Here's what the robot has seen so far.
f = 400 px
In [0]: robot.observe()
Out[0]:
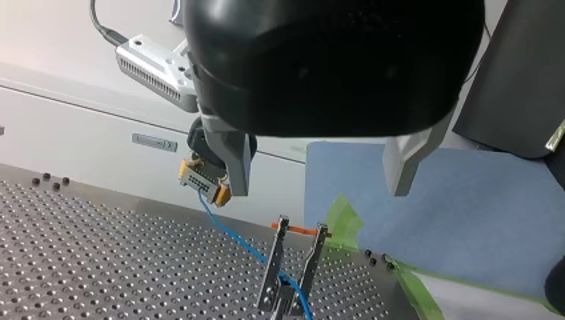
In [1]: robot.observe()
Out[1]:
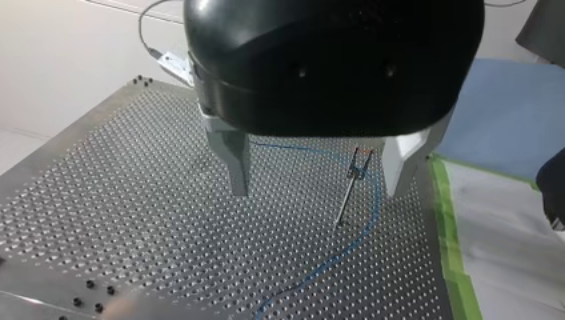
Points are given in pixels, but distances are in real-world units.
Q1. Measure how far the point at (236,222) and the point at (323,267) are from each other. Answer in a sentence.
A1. distance from the point at (236,222) to the point at (323,267) is roughly 17.1 centimetres

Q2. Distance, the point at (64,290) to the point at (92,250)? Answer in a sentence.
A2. The vector from the point at (64,290) to the point at (92,250) has a length of 7.6 centimetres.

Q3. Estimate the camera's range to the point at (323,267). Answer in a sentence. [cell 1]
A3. The z-distance from the camera to the point at (323,267) is 67.2 centimetres.

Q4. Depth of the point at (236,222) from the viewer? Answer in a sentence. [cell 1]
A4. The distance between the lens and the point at (236,222) is 71.9 centimetres.

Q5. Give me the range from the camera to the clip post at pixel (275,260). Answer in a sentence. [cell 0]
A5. The camera sees the clip post at pixel (275,260) at a depth of 25.2 centimetres.

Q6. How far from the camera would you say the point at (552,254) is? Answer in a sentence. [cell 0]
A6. The camera sees the point at (552,254) at a depth of 86.5 centimetres.

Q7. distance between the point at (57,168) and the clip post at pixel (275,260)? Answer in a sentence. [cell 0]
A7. The estimated distance from the clip post at pixel (275,260) to the point at (57,168) is 103.0 centimetres.

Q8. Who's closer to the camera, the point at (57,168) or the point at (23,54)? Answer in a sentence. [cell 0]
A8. Out of the point at (57,168) and the point at (23,54), closest to the camera is the point at (57,168).

